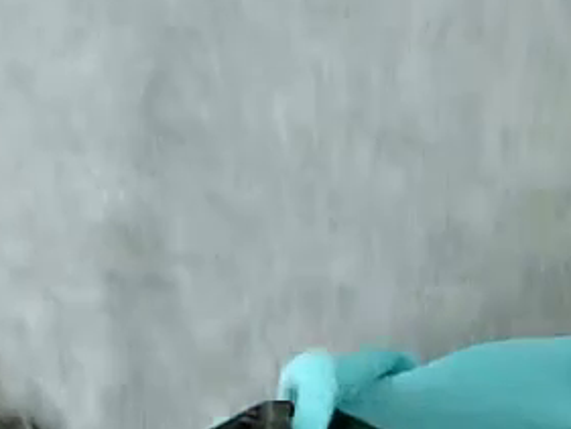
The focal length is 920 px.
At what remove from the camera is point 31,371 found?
0.306 meters

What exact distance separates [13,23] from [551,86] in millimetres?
198

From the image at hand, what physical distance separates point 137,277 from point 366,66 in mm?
108

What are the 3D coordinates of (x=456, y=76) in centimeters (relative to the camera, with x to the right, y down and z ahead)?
(5.9, -4.7, 32.0)

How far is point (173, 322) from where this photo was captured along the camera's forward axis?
0.305 m

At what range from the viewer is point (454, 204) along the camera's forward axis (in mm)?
305

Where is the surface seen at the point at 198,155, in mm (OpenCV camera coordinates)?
(-30, -20, 323)

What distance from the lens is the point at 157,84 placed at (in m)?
0.336

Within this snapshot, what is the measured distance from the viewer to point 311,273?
0.304m

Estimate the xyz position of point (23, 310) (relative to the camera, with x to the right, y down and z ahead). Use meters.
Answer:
(-0.088, 0.032, 0.314)

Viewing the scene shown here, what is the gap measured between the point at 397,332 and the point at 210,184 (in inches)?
3.21

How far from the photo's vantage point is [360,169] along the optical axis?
31.3cm

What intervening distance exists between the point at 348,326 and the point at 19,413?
0.363 feet

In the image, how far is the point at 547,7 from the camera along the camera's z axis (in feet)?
1.061

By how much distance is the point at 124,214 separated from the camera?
1.048 ft

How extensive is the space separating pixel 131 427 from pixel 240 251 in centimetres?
6.7

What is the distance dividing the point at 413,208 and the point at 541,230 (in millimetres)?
42

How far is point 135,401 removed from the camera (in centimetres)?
29.9
